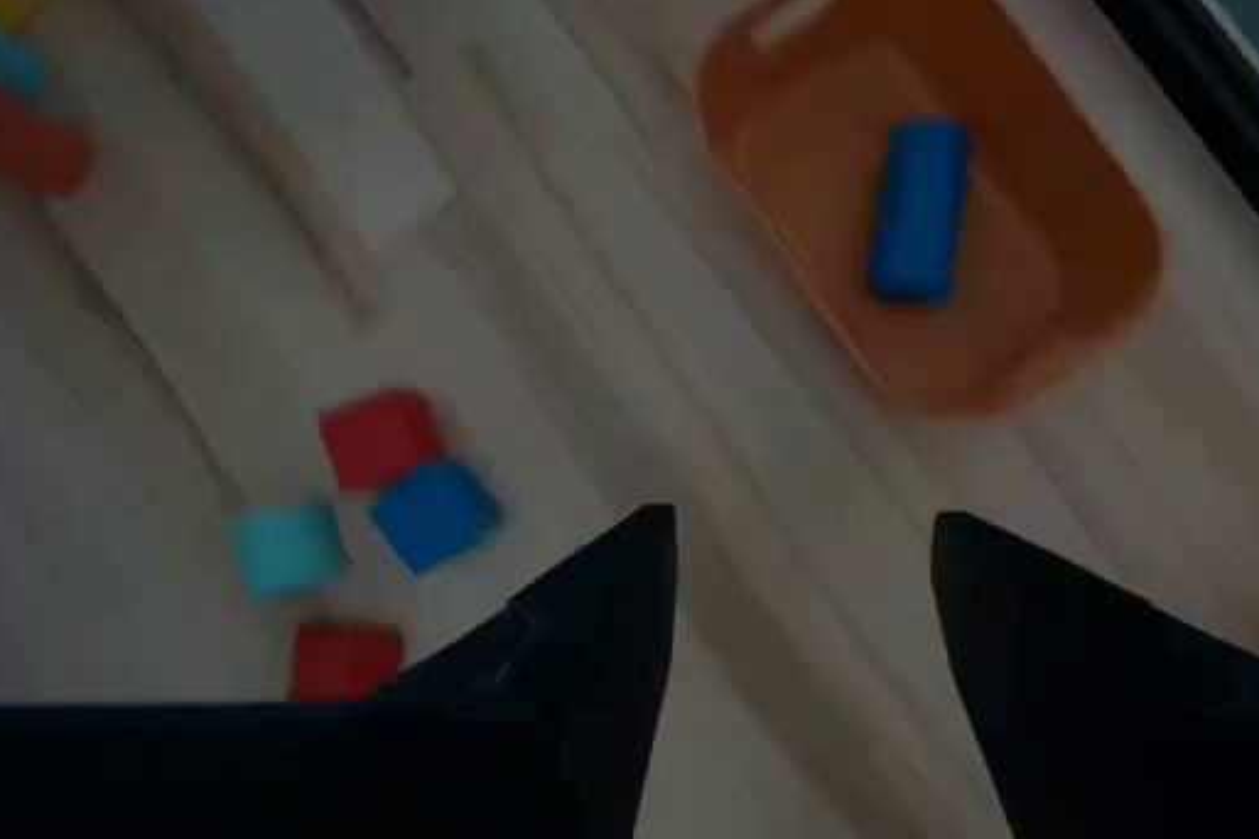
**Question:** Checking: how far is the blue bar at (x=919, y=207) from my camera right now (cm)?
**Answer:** 28.7 centimetres

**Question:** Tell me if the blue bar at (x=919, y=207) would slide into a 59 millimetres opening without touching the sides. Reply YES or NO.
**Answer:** YES

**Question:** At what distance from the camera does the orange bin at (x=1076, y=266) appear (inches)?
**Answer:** 11.6 inches

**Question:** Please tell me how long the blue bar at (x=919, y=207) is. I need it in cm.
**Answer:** 6.7 centimetres

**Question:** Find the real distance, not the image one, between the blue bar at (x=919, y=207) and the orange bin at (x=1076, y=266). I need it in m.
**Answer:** 0.063 metres

